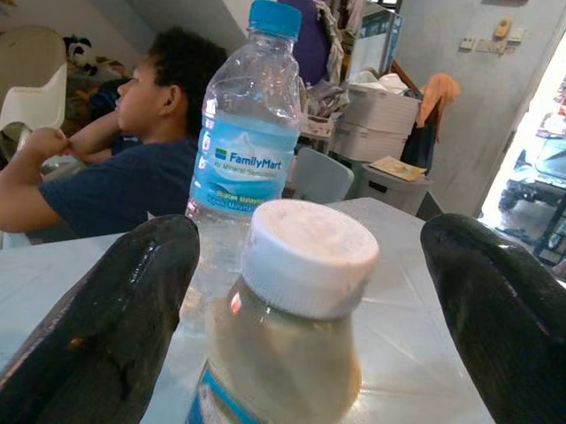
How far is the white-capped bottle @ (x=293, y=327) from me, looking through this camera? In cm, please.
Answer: 9.4
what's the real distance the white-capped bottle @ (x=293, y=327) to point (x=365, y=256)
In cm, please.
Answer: 2.7
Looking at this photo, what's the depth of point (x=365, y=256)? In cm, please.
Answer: 9.2
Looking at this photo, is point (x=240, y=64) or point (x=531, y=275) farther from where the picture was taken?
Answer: point (x=240, y=64)
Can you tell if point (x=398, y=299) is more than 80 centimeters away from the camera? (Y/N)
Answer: N.
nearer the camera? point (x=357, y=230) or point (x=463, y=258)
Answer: point (x=463, y=258)
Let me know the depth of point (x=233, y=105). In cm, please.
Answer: 19.8
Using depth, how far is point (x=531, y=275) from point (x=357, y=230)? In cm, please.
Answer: 4.8
